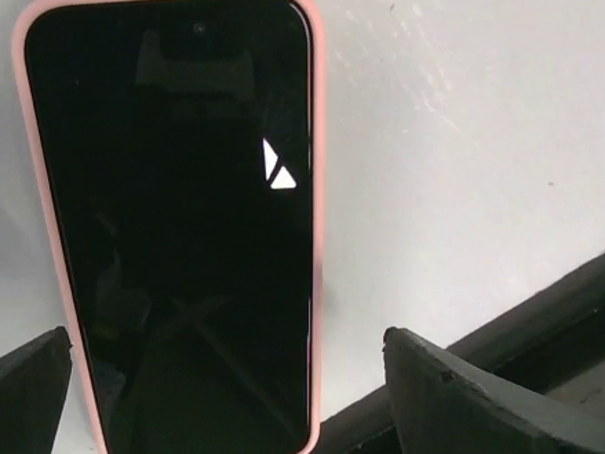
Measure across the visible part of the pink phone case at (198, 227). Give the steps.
Physical span ≈ 7.7 cm
Edge pixels: (49, 238), (323, 218)
Span in the image = √((323 − 49)² + (238 − 218)²) = 275 px
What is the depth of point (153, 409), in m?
0.175
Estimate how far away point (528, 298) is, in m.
0.184
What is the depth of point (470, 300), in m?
0.181
